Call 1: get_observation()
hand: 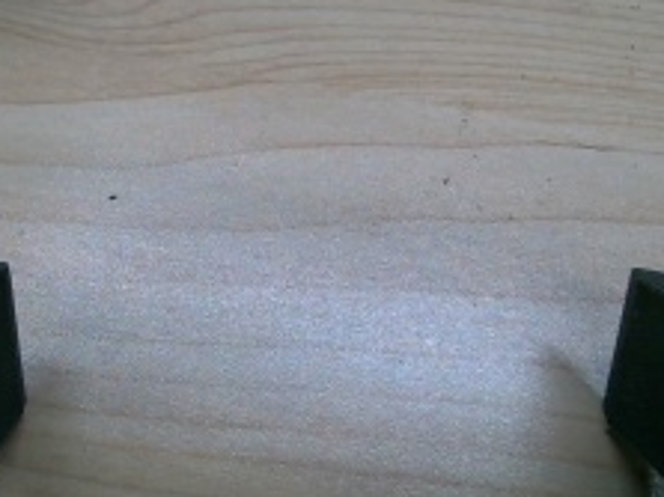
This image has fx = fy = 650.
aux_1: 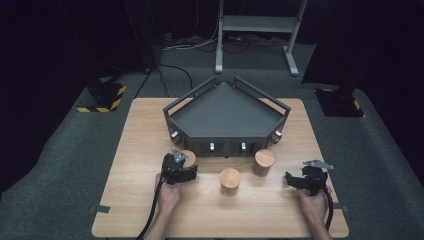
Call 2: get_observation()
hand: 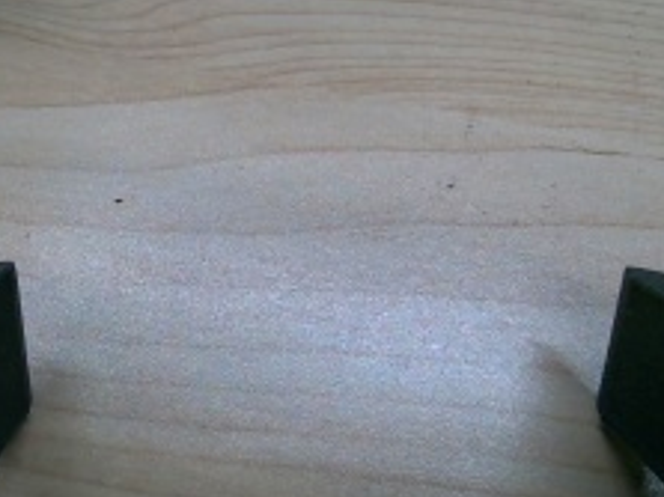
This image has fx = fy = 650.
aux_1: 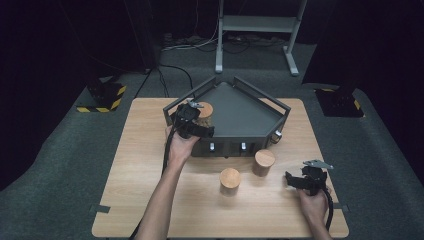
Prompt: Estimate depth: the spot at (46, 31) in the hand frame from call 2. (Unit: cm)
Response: 17.1

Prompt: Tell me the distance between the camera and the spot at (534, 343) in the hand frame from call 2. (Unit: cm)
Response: 13.6

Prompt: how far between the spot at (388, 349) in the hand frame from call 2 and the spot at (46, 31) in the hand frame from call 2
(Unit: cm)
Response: 12.7

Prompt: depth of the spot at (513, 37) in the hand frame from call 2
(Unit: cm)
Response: 17.4

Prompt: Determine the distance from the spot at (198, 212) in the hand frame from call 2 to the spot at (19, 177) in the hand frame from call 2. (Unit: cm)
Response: 4.6

